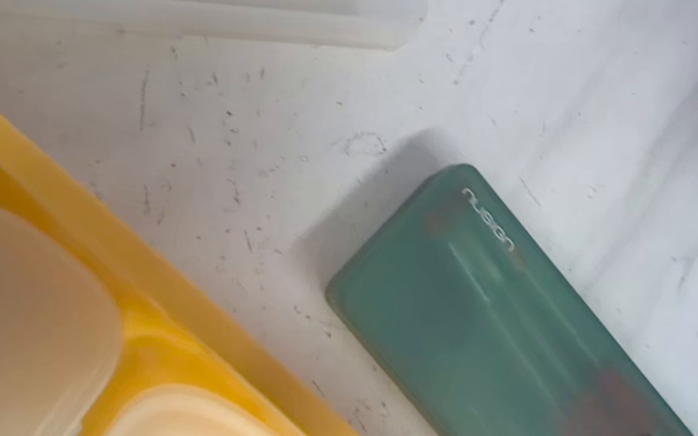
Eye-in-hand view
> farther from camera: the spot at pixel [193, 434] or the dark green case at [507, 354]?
dark green case at [507, 354]
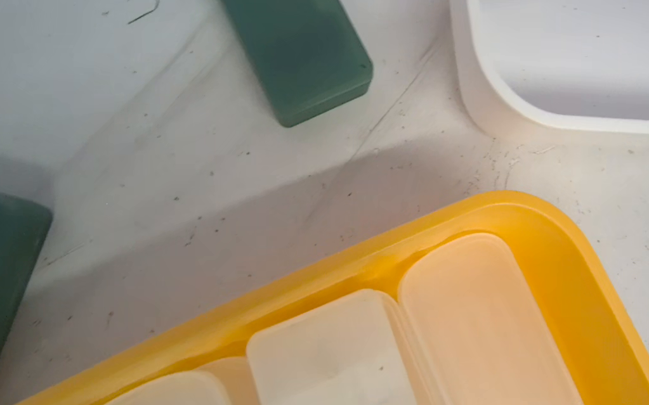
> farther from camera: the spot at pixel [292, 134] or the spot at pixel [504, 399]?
spot at pixel [292, 134]
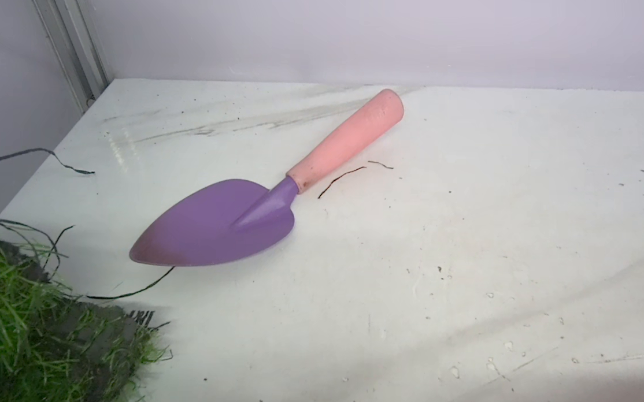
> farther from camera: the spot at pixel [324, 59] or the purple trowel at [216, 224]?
spot at pixel [324, 59]
